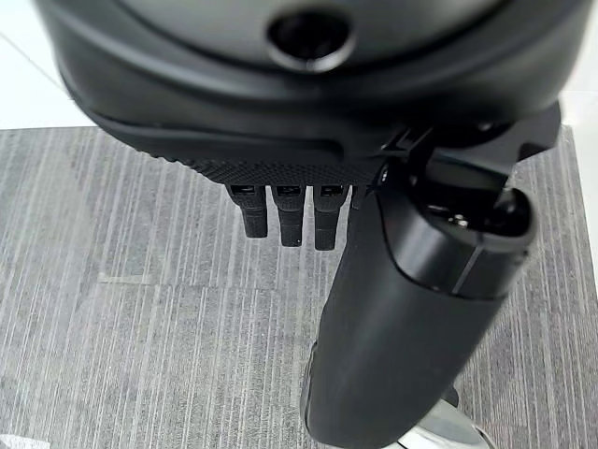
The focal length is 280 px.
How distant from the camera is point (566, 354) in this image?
521mm

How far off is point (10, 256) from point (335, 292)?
916 millimetres

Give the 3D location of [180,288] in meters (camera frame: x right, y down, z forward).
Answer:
(-0.282, 0.112, 0.604)

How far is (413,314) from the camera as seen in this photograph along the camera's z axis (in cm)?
6.2

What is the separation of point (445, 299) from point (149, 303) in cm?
67.1

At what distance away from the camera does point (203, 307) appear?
1.945ft

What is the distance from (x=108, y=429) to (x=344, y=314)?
0.72 meters

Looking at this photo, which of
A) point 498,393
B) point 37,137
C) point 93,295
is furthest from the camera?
point 37,137

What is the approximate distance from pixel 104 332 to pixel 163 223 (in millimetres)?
256

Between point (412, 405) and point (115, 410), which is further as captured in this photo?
point (115, 410)

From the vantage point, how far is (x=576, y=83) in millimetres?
525

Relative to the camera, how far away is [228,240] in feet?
2.04

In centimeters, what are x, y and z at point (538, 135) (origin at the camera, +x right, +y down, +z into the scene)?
(4.9, -2.2, 6.2)

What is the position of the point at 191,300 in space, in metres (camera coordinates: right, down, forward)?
(-0.257, 0.136, 0.597)

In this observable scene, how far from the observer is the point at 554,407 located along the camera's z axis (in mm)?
502

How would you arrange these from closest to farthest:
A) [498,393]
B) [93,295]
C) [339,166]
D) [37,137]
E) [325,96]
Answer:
[325,96]
[339,166]
[498,393]
[93,295]
[37,137]

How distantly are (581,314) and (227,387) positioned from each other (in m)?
0.69

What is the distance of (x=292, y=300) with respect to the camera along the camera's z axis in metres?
0.59

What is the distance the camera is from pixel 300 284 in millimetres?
592

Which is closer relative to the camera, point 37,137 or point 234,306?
point 234,306

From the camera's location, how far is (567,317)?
0.54m

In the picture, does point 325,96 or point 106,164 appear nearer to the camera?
point 325,96
